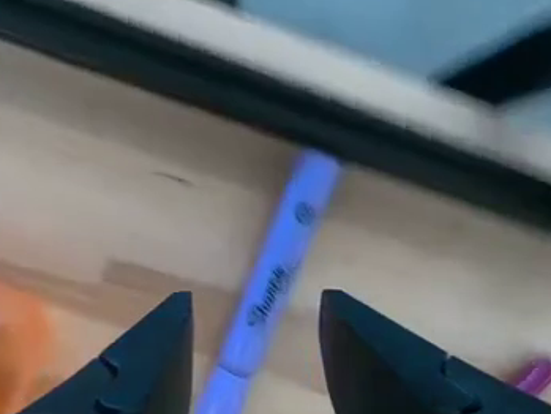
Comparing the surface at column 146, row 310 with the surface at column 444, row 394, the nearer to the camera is the surface at column 444, row 394.
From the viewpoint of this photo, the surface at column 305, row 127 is 0.213 m away.
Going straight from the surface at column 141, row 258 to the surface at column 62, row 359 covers 0.053 m.
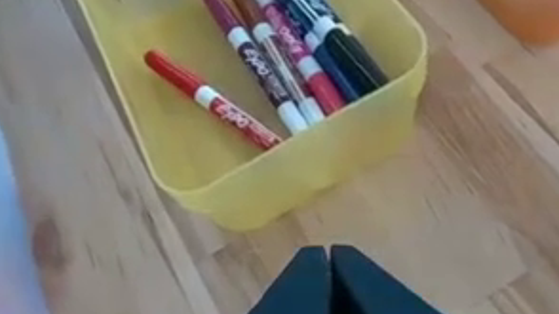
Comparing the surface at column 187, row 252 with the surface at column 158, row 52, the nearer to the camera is the surface at column 187, row 252.
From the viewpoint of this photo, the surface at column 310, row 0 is 0.344 m away.
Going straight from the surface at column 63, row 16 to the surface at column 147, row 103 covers 0.117 m.
